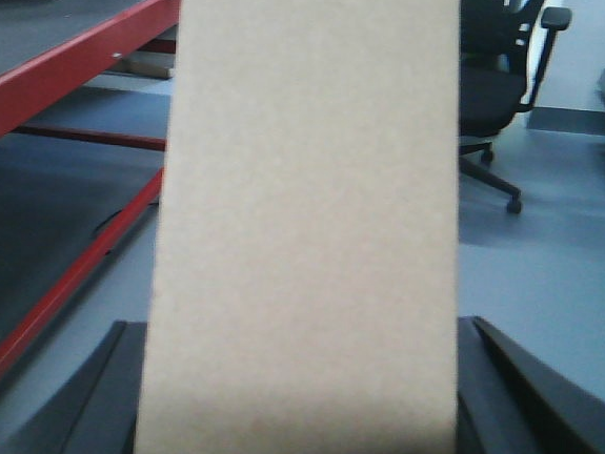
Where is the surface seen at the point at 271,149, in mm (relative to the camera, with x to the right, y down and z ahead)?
(-5, -14, 91)

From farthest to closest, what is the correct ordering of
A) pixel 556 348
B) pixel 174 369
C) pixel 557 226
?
pixel 557 226, pixel 556 348, pixel 174 369

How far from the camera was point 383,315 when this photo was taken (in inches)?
3.50

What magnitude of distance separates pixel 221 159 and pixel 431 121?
37mm

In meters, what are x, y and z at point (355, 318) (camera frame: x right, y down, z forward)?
(0.009, 0.016, 0.089)

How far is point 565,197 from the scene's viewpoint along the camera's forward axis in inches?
89.06

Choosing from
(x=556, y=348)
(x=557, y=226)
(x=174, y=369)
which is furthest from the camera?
(x=557, y=226)

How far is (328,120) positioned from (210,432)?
55 millimetres

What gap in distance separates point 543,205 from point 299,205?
2338 millimetres

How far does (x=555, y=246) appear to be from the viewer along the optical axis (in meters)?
1.965

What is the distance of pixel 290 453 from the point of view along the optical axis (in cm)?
8.5

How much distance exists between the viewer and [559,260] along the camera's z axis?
6.197 ft

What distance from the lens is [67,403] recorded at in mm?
89

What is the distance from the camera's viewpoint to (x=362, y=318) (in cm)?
8.9

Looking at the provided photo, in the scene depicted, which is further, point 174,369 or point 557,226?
point 557,226

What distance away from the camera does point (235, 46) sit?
0.091 m

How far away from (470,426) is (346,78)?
6.3cm

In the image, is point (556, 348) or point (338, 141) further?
point (556, 348)

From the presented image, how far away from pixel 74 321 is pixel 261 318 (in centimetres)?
165.3

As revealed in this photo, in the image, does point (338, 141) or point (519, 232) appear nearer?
point (338, 141)

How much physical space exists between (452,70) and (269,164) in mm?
36

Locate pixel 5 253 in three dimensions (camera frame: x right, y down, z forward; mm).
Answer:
(-1021, 92, 1788)

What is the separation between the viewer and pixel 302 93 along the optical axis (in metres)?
0.092
